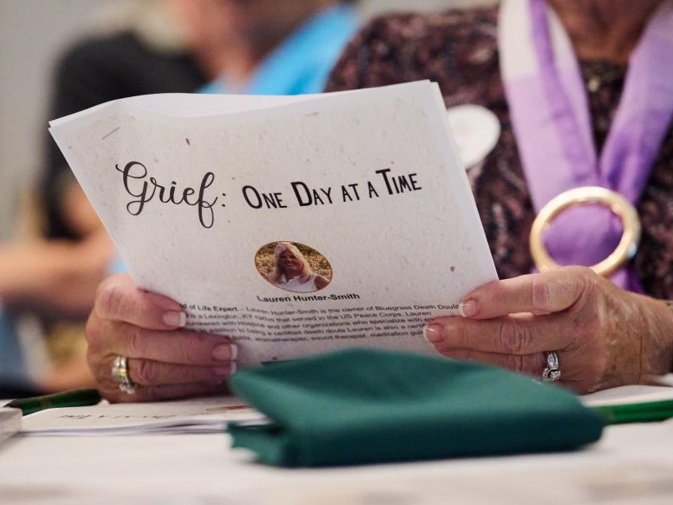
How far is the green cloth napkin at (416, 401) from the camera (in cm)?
123.0
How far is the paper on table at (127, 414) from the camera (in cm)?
137.5
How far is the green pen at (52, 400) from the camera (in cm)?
147.1
